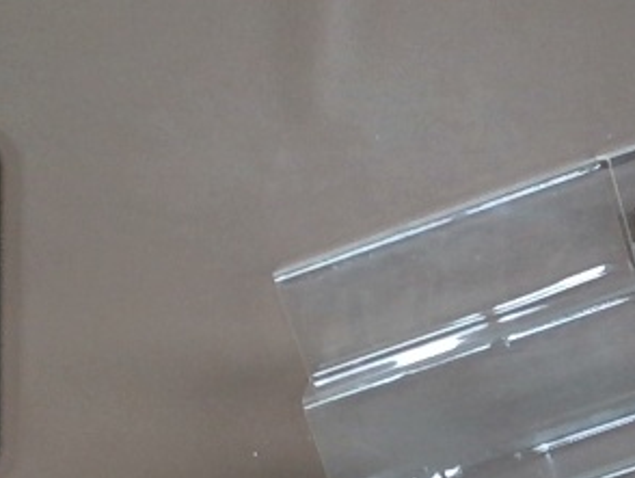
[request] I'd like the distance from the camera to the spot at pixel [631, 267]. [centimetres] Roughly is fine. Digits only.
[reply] 57
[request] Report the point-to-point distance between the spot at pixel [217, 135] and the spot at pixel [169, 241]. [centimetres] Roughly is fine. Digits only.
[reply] 8
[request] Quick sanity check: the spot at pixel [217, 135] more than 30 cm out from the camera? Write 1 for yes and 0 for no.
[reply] 1
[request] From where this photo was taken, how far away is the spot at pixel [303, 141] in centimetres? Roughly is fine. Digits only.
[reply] 59
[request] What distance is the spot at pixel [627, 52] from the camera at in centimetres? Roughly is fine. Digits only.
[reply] 57
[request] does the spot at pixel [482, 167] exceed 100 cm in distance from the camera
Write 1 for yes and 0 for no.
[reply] 0
